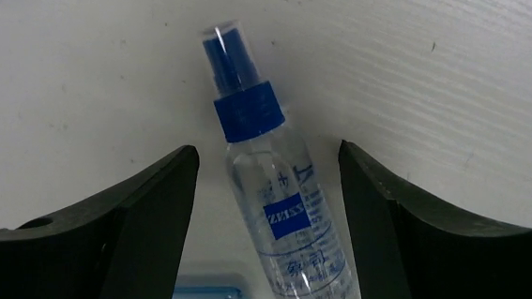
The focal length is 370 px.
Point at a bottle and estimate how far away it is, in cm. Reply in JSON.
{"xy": [275, 194], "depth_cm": 13.4}
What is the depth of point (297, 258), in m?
0.136
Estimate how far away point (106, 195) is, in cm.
9.3
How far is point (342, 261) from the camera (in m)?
0.146
